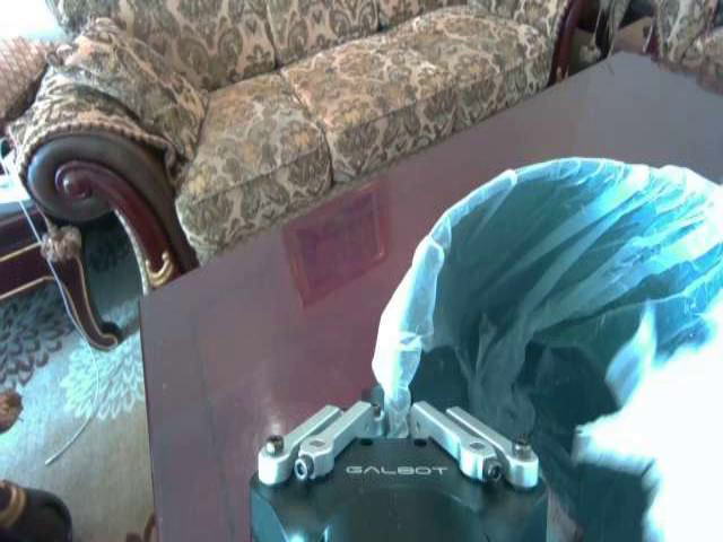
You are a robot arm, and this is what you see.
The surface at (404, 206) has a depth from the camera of 0.921 m.
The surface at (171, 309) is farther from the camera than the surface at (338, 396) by 0.171 m.
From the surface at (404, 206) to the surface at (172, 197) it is 0.781 m.
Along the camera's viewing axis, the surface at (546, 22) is 1.597 m out.
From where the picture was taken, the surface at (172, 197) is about 1.196 m away.
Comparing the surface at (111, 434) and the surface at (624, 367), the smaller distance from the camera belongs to the surface at (624, 367).
